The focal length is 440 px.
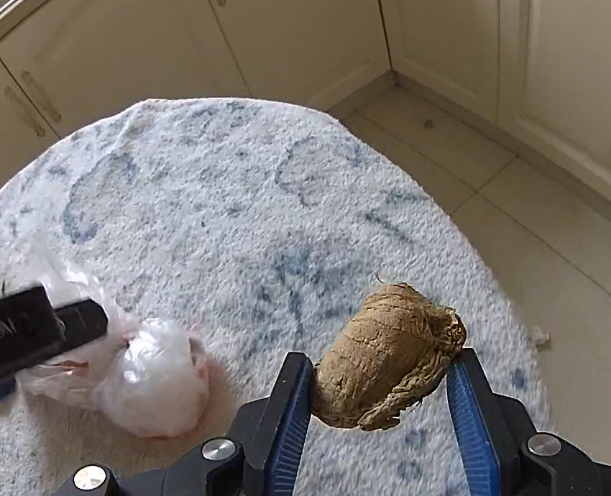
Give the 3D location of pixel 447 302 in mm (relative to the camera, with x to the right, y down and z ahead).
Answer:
(58, 22, 174)

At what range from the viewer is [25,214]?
31.8cm

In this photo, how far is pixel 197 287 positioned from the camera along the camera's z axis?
21.9 centimetres

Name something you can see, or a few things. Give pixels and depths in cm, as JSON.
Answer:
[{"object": "round table", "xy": [241, 223], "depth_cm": 23.2}]

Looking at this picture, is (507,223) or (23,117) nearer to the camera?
(23,117)

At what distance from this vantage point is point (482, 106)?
3.316ft

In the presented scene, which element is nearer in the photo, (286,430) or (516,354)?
(286,430)

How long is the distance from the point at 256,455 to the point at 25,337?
83mm

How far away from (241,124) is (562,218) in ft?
2.93

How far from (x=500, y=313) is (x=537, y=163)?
0.99m

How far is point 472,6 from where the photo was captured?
31.43 inches

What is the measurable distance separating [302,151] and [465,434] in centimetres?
18.8

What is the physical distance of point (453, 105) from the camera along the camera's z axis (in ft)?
3.71

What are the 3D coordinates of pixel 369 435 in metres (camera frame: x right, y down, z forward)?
(0.023, 0.071, 0.156)

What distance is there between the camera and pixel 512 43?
77.5cm

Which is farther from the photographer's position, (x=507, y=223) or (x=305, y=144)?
(x=507, y=223)

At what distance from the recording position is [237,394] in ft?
0.59

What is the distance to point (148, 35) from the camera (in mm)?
806
